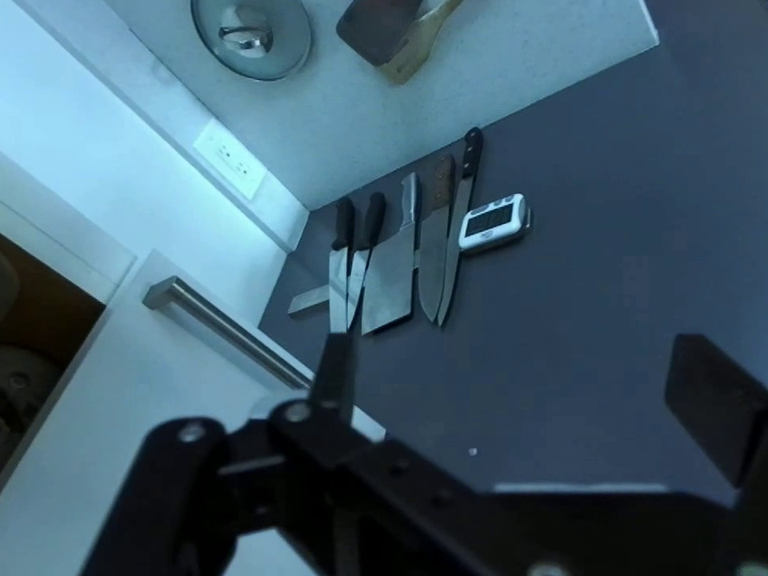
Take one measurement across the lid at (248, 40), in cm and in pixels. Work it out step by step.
True size: about 15.9 cm
Opposite edges: (202, 40), (310, 40)
Apparent size = 310 - 202 = 108 px
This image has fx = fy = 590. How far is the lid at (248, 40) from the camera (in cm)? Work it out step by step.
Depth = focal length * true size / apparent size = 590 * 15.9 / 108 = 86.9 cm
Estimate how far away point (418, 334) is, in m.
0.673
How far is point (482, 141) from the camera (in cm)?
85.9
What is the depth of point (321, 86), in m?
0.877
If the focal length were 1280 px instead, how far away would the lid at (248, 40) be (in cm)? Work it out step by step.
Depth = focal length * true size / apparent size = 1280 * 15.9 / 108 = 188.4 cm
